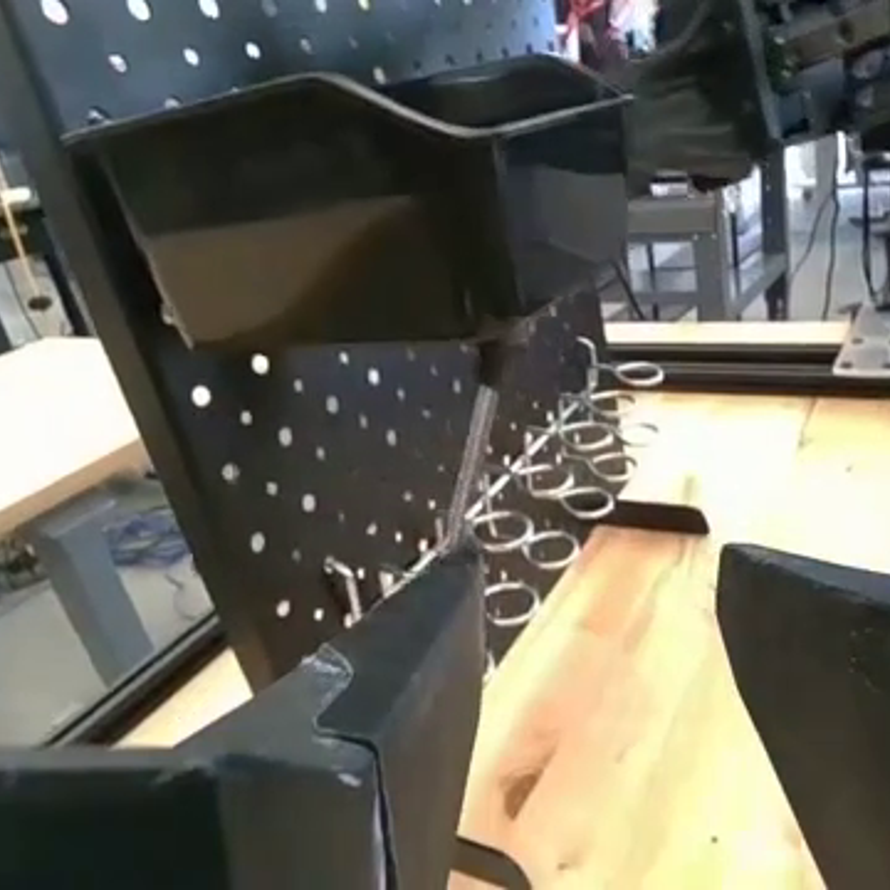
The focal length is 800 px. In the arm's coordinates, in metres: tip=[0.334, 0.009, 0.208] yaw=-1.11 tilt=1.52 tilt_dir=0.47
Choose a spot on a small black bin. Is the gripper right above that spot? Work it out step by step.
Small black bin: pixel (357, 213)
Spot straight below the gripper: below the picture
Offset right in the picture ~ -0.038 m
Offset up in the picture ~ 0.065 m
Picture right, in the arm's axes = (cos(yaw), sin(yaw)) = (cos(-1.11), sin(-1.11)) = (0.445, -0.896)
Picture up, in the arm's axes = (-sin(yaw), cos(yaw)) = (0.896, 0.445)
Move = offset right * picture right + offset up * picture up = -0.038 * (0.445, -0.896) + 0.065 * (0.896, 0.445) = (0.041, 0.063) m
Target = tip + move = (0.334, 0.009) + (0.041, 0.063) = (0.375, 0.072) m
Length of the move = sqrt(0.041**2 + 0.063**2) = 0.075 m
Lined up (within 0.02 m)? 0.075 >= 0.02, so no
